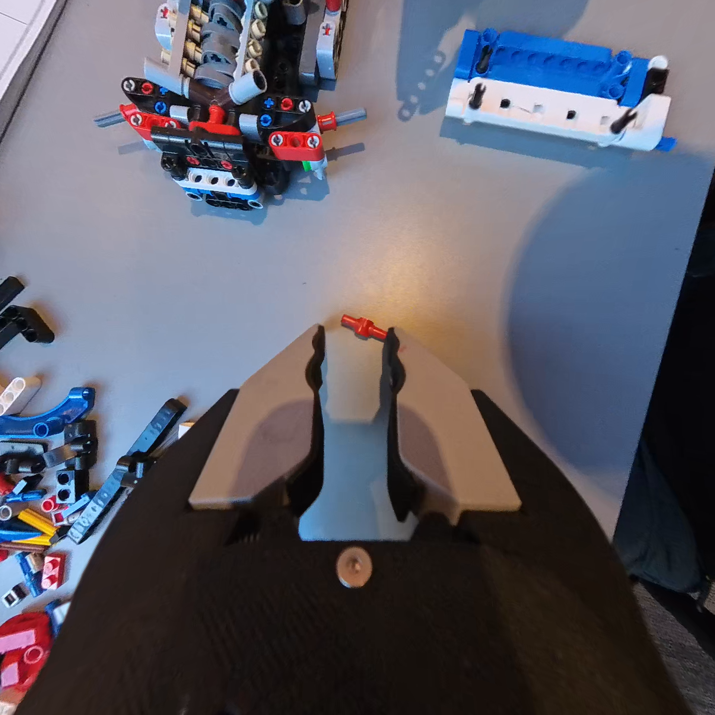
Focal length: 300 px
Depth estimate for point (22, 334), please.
Approx. 15.4 centimetres
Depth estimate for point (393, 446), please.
Approx. 7.7 centimetres
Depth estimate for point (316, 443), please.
Approx. 7.7 centimetres
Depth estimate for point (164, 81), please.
Approx. 12.5 centimetres
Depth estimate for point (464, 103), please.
Approx. 14.5 centimetres
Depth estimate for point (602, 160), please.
Approx. 15.3 centimetres
